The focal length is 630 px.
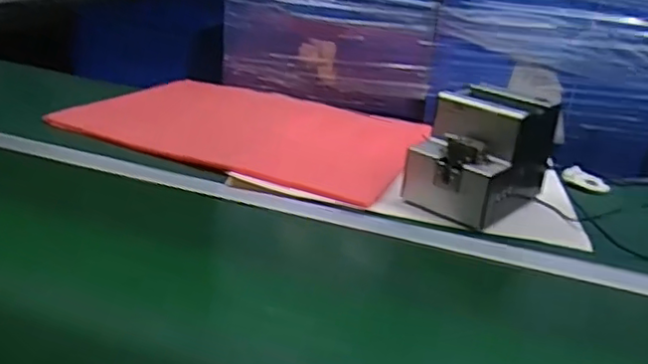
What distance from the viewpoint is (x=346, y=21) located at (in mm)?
1179

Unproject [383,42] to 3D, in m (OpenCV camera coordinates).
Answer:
(0.111, -0.262, 1.179)

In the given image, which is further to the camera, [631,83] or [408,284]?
[408,284]

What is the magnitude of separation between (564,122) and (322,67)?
461mm

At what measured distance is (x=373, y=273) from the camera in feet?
4.052

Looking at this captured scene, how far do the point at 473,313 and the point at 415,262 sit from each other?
14.9cm

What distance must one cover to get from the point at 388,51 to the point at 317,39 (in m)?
0.138

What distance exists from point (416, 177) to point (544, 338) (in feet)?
1.849

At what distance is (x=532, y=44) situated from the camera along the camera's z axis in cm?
111.7

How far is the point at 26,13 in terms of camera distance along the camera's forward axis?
1923 millimetres

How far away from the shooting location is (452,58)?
3.826ft

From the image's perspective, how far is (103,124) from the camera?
994 mm

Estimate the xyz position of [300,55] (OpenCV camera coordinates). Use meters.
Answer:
(-0.046, -0.248, 1.230)

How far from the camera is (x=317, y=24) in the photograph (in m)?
1.197

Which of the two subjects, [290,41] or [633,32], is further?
[290,41]

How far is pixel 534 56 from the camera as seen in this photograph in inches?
44.18

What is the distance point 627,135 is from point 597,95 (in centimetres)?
8.9

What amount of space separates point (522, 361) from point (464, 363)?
11.0cm

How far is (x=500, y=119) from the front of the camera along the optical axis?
80.1 centimetres

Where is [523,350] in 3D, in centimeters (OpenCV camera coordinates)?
(38.5, 32.6, 121.4)
